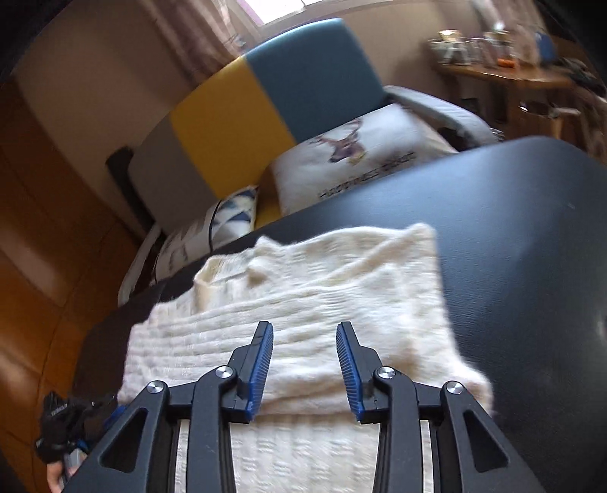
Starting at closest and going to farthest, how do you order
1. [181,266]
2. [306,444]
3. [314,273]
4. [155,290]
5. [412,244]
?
[306,444] < [412,244] < [314,273] < [155,290] < [181,266]

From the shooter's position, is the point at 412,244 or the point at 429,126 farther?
the point at 429,126

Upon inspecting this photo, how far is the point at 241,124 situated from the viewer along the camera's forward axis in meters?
0.70

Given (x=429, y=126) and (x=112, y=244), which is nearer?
(x=429, y=126)

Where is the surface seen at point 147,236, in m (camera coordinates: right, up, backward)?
(-0.743, 0.139, -0.929)

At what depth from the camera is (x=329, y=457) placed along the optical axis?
12.6 cm

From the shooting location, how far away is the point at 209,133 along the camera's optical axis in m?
0.72

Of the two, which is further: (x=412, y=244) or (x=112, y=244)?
(x=112, y=244)

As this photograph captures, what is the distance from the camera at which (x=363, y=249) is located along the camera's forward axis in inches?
8.99

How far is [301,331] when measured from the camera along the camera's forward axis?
0.20 metres

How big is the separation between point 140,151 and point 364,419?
117.2 cm

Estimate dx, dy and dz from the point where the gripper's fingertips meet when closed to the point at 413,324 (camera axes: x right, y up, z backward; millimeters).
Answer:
(79, -5, -22)

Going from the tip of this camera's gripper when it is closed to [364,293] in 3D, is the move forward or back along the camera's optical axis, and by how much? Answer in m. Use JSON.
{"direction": "forward", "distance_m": 0.061}

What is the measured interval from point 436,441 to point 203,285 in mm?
316

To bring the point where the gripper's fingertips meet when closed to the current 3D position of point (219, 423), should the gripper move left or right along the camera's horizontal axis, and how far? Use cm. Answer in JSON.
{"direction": "left", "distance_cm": 2.5}

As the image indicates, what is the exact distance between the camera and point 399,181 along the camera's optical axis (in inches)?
11.46

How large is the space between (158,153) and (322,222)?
0.89 metres

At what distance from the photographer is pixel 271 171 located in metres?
0.76

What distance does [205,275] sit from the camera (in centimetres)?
32.3

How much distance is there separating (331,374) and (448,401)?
0.361 ft

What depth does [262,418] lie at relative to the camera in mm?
166

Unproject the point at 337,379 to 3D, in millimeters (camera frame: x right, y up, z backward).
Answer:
(25, -83, -154)

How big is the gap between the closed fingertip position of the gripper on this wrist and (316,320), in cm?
7.5

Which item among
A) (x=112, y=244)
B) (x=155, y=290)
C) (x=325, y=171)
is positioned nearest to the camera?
(x=155, y=290)

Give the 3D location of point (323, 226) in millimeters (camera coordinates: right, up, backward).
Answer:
(28, 53, -312)

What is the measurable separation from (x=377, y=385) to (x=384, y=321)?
0.09 meters

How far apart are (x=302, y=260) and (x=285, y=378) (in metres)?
0.13
